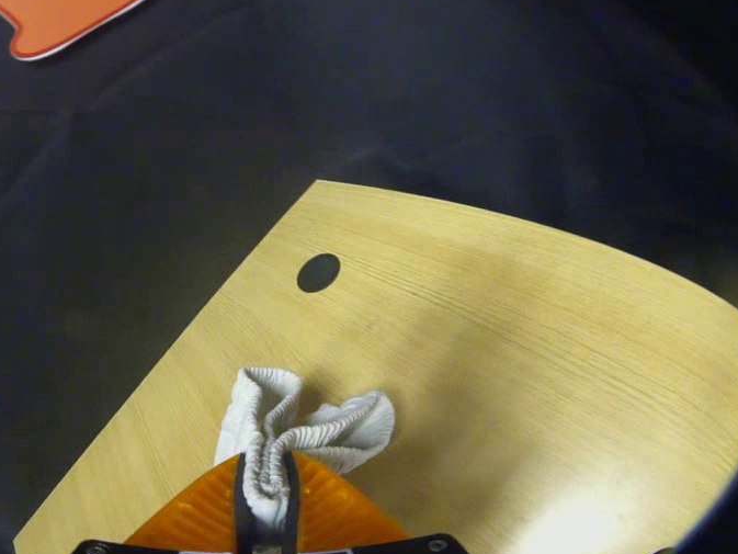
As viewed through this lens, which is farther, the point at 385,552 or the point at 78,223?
the point at 78,223

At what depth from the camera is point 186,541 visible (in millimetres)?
56

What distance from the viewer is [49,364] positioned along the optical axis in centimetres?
36.8

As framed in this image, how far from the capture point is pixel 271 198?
56.9cm

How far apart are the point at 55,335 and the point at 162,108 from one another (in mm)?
414

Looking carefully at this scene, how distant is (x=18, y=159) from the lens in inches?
10.23

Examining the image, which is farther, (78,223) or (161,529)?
(78,223)

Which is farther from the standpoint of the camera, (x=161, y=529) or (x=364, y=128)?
(x=364, y=128)

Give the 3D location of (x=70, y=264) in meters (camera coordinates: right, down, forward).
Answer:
(-0.401, -0.037, 0.376)

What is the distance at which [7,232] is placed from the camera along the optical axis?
0.920ft

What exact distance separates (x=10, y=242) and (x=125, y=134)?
228mm

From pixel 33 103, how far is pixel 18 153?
76mm

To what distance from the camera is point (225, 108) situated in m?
0.472

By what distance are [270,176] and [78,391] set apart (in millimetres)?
513

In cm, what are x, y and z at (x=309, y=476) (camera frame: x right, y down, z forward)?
(-1.5, 7.4, 10.1)

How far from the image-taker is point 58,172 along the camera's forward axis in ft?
1.034

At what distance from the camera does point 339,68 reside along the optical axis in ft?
1.725

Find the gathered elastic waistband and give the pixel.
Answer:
(310, 430)
